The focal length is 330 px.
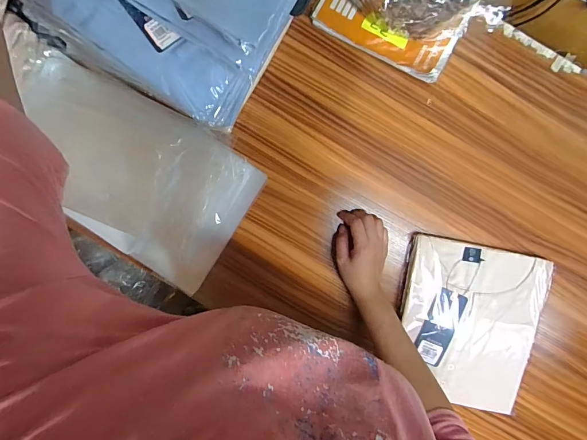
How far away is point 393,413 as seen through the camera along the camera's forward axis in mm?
276

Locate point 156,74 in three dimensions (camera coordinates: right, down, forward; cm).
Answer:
(-15.6, -16.6, 37.9)

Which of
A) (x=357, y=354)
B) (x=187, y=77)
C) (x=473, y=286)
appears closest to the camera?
(x=357, y=354)

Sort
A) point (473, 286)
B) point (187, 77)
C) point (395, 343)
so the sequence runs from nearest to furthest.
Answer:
point (187, 77)
point (395, 343)
point (473, 286)

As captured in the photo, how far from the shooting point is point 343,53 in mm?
500

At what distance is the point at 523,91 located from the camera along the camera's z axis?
49.9 centimetres

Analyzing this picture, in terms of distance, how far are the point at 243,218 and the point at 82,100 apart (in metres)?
0.29

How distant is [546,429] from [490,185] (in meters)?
0.43

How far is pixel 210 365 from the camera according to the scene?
9.22 inches

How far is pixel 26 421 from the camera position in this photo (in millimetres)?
155

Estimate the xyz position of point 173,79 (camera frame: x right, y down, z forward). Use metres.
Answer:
(-0.138, -0.161, 0.382)

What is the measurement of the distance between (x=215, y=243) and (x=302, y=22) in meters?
0.36

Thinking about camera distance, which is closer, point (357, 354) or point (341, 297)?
point (357, 354)

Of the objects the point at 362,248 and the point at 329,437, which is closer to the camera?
the point at 329,437

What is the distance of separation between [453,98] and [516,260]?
26.5 centimetres

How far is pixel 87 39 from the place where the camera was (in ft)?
1.24

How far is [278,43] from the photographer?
49.8cm

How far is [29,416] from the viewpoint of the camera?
0.16 metres

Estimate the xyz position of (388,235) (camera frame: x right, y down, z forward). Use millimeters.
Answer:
(152, 24, 533)

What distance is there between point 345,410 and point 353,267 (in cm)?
23.7

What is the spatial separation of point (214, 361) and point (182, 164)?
1.046 ft

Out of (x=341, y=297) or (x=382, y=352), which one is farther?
(x=341, y=297)

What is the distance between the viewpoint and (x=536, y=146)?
0.51 m
